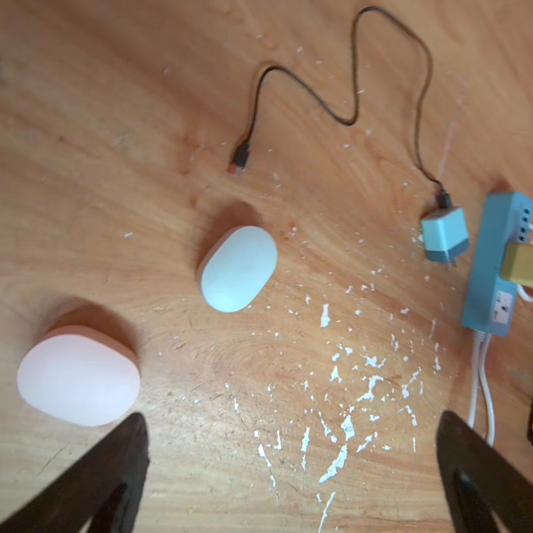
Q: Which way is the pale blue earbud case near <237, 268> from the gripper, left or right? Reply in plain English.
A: Going by the photo, left.
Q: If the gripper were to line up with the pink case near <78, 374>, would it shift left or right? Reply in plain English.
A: Left for the pink case near <78, 374>.
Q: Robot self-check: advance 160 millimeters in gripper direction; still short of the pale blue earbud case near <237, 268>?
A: No.
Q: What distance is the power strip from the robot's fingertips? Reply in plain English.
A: 349 millimeters.
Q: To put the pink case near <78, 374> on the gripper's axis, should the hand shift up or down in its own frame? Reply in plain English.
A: It's down in the gripper's frame.
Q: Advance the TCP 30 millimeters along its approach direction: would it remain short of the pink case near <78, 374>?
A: Yes.
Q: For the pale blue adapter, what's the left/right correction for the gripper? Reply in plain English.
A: 155 millimeters right, roughly.
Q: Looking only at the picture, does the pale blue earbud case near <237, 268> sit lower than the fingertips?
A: No.
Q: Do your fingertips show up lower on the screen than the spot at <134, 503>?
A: No.
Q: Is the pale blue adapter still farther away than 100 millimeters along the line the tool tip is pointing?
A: Yes.
